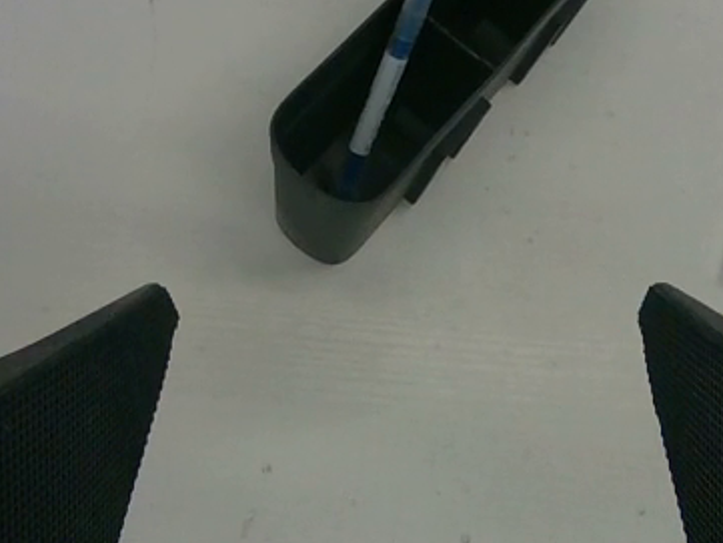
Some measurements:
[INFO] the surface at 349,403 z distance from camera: 36.0 centimetres
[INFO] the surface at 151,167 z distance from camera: 37.4 centimetres
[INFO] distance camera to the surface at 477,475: 36.0 centimetres
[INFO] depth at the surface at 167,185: 37.3 centimetres
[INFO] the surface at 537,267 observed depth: 38.6 centimetres
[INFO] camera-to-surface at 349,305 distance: 37.1 centimetres
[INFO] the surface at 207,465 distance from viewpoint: 34.7 centimetres
